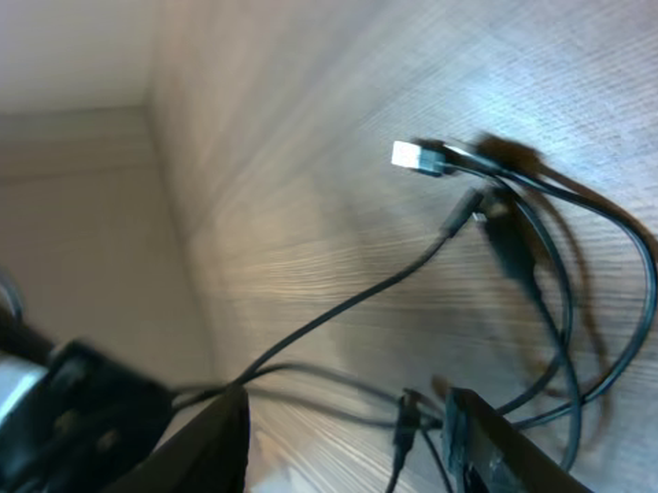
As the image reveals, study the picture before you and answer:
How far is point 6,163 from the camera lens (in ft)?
2.603

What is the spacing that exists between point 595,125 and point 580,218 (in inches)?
1.29

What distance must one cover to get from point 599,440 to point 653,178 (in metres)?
0.106

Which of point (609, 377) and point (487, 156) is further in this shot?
point (487, 156)

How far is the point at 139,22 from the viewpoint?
614 mm

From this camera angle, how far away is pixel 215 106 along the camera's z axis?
482 millimetres

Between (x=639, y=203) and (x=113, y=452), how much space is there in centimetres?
25.1

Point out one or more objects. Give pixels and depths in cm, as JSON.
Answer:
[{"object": "silver-tipped plug", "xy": [410, 156], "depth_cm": 21.8}]

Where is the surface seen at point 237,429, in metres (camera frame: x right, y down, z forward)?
(-0.017, 0.035, 0.085)

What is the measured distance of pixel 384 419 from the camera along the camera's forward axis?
32.5 cm

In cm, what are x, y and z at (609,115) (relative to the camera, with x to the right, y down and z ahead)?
(9.1, -4.2, 13.8)

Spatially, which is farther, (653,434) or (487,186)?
(487,186)

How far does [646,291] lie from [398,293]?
0.472 feet

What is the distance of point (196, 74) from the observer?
1.702 feet

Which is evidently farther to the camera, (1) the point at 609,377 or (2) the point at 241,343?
(2) the point at 241,343

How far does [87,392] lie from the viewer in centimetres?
23.8

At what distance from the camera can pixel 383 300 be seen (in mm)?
286

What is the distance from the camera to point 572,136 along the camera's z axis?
0.150m
